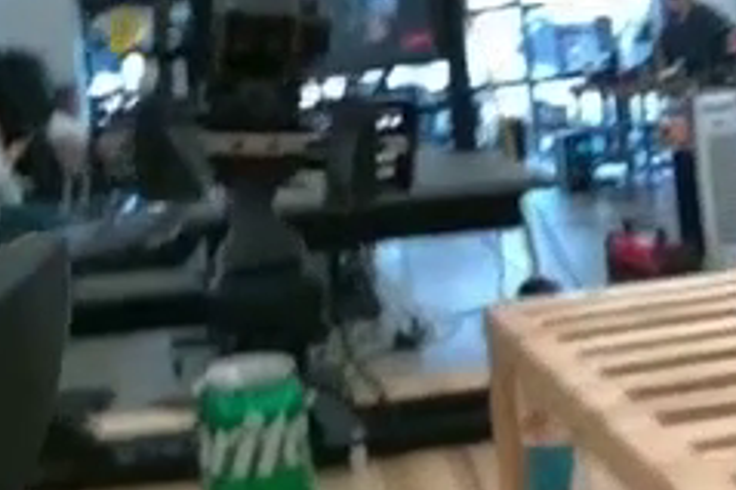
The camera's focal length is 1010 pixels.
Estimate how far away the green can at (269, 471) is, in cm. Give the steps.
True span ≈ 6.2 cm
Edge pixels: (204, 477), (312, 468)
Span in the image = √((312 - 204)² + (477 - 468)²) = 108 px
Distance = focal length × true span / span in the image = 1010 × 6.2 / 108 = 58.0 cm
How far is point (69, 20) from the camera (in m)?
5.29
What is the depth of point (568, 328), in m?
0.45
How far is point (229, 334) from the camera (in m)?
0.75
